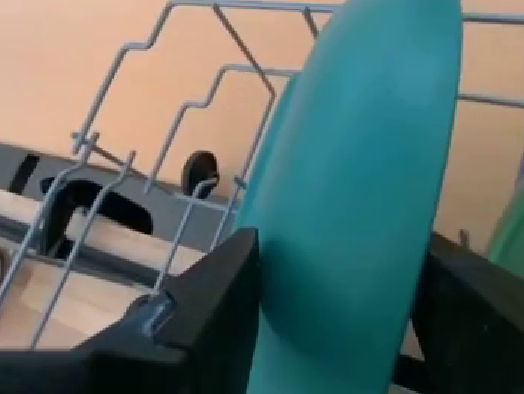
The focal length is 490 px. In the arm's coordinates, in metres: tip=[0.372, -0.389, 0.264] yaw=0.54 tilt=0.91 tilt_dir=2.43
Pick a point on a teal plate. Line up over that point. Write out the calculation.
Teal plate: pixel (354, 192)
Where the gripper would land: (331, 257)
Offset right in the picture ≈ 0.012 m
Offset up in the picture ≈ 0.004 m
Picture right, in the arm's axes = (cos(yaw), sin(yaw)) = (cos(0.54), sin(0.54)) = (0.858, 0.514)
Picture up, in the arm's axes = (-sin(yaw), cos(yaw)) = (-0.514, 0.858)
Move = offset right × picture right + offset up × picture up = 0.012 × (0.858, 0.514) + 0.004 × (-0.514, 0.858) = (0.008, 0.010) m
Target = tip + move = (0.372, -0.389) + (0.008, 0.010) = (0.380, -0.379) m
Length of the move = √(0.008² + 0.010²) = 0.013 m
Lined up before the move (within 0.02 m)? 0.013 < 0.02, so yes
